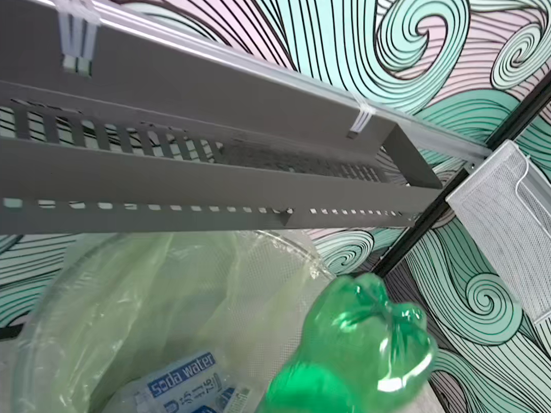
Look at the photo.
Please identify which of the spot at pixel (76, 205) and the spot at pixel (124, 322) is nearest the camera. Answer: spot at pixel (76, 205)
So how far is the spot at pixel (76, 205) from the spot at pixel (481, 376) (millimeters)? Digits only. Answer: 770
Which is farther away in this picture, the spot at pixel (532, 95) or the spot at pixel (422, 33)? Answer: spot at pixel (532, 95)
